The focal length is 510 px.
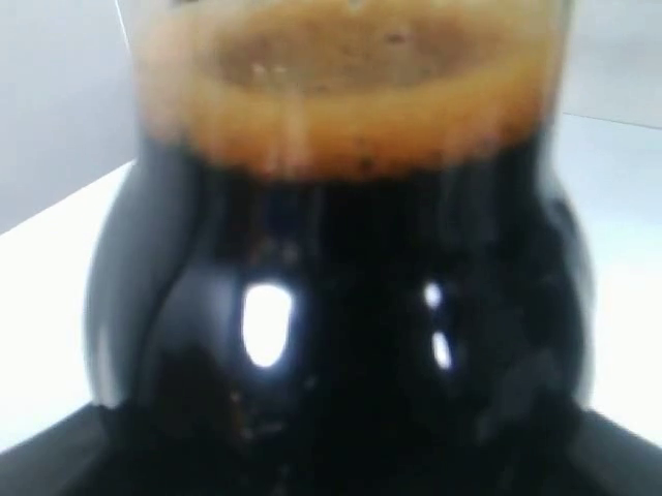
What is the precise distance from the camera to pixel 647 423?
291mm

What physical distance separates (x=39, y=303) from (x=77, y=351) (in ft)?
0.241

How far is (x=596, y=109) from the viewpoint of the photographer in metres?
0.605

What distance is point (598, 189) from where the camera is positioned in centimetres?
47.5

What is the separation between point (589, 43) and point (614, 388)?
51.9 centimetres

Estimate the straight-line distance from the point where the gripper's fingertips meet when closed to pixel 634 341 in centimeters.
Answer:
29.9

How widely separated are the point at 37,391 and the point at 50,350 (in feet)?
0.117

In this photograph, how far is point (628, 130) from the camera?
55.8 centimetres

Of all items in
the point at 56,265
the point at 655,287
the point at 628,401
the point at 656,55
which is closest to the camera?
the point at 628,401

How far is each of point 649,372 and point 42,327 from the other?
16.69 inches

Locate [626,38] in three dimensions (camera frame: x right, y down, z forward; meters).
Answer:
(0.379, -0.238, 0.656)

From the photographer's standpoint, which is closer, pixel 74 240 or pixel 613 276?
pixel 613 276

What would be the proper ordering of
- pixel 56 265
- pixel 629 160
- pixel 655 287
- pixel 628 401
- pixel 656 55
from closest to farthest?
pixel 628 401 < pixel 655 287 < pixel 56 265 < pixel 629 160 < pixel 656 55

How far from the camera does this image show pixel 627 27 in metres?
0.648

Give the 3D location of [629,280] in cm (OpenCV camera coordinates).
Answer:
(22.4, 4.1, 38.4)

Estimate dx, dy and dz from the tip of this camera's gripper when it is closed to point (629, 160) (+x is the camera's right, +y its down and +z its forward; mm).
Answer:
(295, -96, 390)

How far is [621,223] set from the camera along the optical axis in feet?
1.430

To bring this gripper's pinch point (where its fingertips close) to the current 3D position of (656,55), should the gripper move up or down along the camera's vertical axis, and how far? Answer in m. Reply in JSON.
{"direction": "up", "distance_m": 0.250}

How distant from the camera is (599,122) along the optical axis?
1.900 feet

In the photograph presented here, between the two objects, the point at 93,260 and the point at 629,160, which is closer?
the point at 93,260

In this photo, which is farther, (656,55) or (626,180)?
(656,55)

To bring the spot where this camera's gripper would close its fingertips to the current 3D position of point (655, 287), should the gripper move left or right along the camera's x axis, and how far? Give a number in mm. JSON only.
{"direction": "right", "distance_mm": 236}

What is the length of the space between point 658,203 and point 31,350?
20.59 inches

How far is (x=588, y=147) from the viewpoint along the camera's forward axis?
1.760ft

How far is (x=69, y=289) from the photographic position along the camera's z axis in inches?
16.80

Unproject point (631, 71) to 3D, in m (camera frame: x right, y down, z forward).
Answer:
(0.399, -0.203, 0.679)

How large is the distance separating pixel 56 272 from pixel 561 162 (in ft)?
1.600
